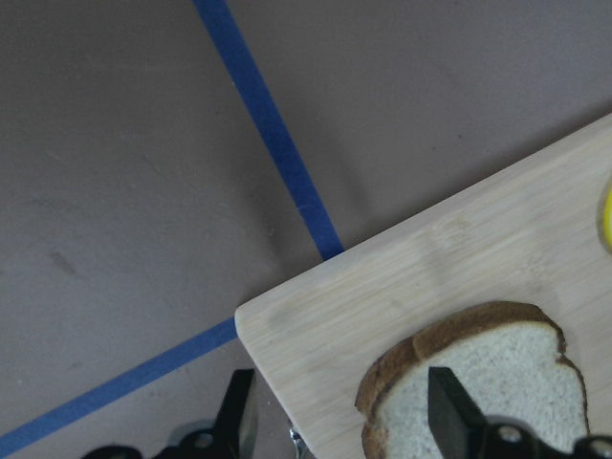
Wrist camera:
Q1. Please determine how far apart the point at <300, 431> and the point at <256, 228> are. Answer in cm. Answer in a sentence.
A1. Between the point at <300, 431> and the point at <256, 228>, the distance is 9.4 cm.

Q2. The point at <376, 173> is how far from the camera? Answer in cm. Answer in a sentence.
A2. In camera coordinates, the point at <376, 173> has a depth of 18.0 cm.

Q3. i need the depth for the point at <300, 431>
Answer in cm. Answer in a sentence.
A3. The camera is separated from the point at <300, 431> by 19.7 cm.

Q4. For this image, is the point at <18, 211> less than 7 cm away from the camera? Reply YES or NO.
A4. NO

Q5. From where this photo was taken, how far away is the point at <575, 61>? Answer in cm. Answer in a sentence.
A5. The point at <575, 61> is at a depth of 18.0 cm.

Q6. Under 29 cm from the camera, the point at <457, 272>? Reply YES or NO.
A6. YES

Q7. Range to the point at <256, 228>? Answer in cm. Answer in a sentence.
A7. Along the camera's viewing axis, the point at <256, 228> is 17.8 cm out.

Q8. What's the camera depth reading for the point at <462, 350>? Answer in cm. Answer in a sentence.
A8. The camera sees the point at <462, 350> at a depth of 18.2 cm.

